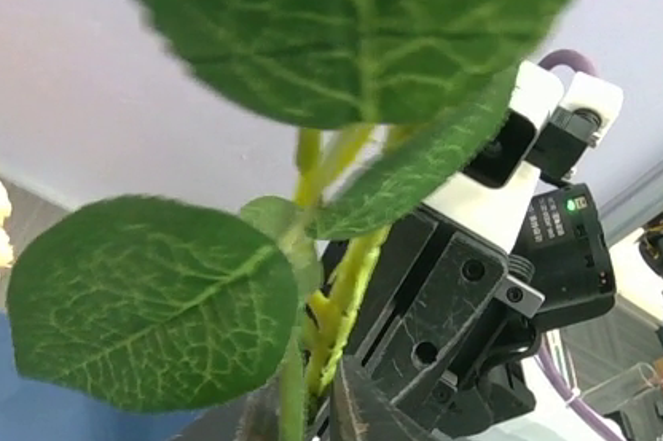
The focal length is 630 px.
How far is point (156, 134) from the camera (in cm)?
64.9
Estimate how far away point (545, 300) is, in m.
0.291
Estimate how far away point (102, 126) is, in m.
0.646
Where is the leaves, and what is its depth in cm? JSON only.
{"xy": [150, 306], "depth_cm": 8.3}
